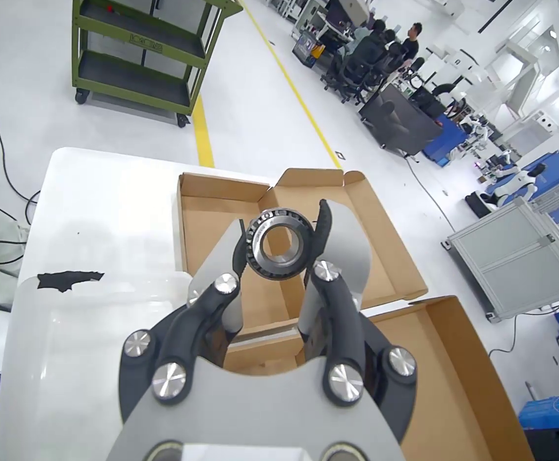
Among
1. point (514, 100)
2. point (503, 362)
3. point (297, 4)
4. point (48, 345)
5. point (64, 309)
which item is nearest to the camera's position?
point (48, 345)

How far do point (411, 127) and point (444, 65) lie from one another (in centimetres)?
105.5

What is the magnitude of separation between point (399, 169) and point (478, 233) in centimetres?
123.6

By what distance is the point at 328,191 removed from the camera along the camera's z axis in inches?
24.06

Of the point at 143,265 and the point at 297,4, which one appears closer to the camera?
the point at 143,265

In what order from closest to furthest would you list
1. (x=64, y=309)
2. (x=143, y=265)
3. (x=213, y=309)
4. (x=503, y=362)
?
(x=213, y=309), (x=64, y=309), (x=143, y=265), (x=503, y=362)

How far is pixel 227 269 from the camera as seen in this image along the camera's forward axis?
0.313 feet

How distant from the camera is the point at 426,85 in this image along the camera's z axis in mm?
3079

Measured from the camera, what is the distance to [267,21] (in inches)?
150.67

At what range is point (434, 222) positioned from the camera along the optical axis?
2.812 meters

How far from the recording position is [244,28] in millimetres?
3104

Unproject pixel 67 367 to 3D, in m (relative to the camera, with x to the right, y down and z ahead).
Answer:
(-0.279, 0.181, 0.284)

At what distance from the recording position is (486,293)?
2.331 metres

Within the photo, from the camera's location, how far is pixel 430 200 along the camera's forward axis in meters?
3.137

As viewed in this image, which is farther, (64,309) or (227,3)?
(227,3)

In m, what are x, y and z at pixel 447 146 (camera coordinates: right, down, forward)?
(2.835, -1.410, 3.884)

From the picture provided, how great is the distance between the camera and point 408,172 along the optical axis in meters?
3.251

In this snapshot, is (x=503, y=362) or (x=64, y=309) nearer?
(x=64, y=309)

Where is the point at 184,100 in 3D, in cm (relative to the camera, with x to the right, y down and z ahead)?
(-60.1, -81.7, 140.0)

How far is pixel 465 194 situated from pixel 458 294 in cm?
280.5

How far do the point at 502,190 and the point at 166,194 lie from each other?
16.780ft

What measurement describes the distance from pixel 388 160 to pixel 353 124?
2.215 feet

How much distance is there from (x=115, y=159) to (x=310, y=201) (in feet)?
1.459
